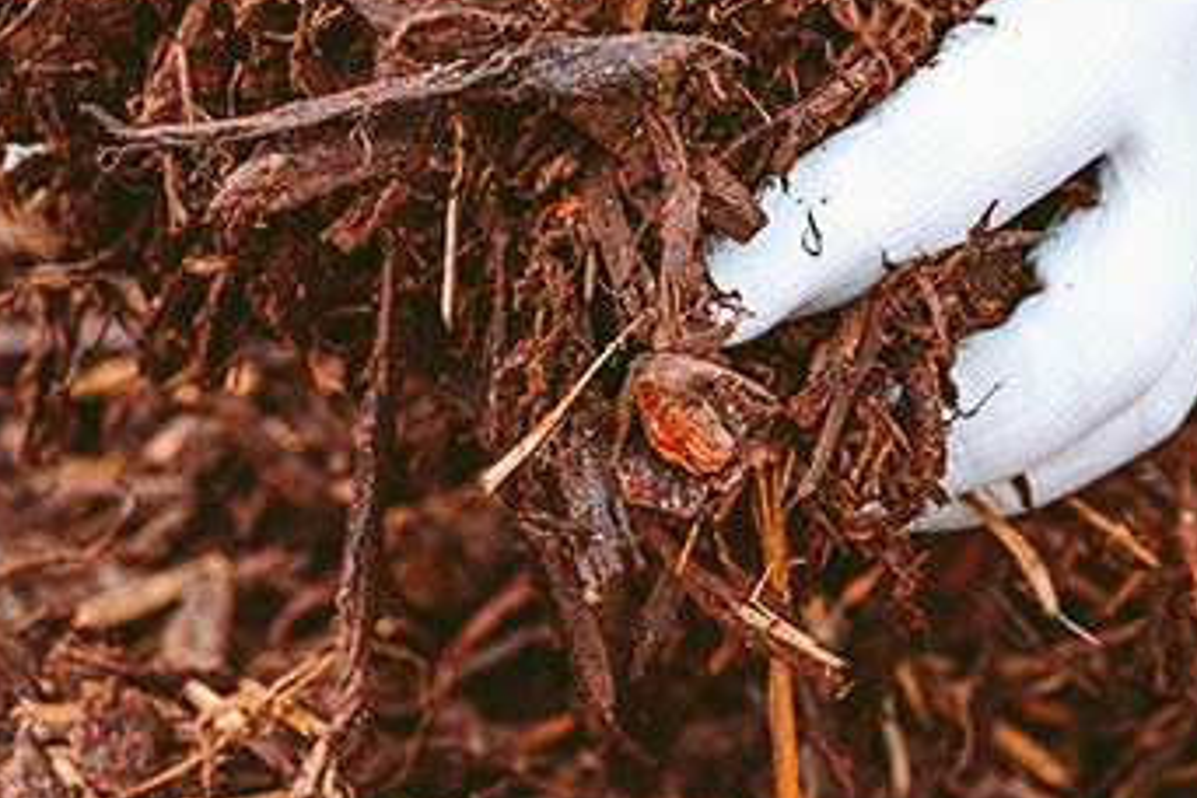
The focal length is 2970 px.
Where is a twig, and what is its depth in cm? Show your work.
Pixel: (365, 505)
Edges: (344, 733), (393, 232)
Size in the image = sqrt((393 - 344)**2 + (733 - 232)**2) = 503 px
Physical size ~ 8.4 cm
Depth = focal length * physical size / size in the image = 2970 * 8.4 / 503 = 49.6 cm
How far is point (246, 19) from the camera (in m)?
0.475
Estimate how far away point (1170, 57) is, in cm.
50.9
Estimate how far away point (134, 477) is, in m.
0.636
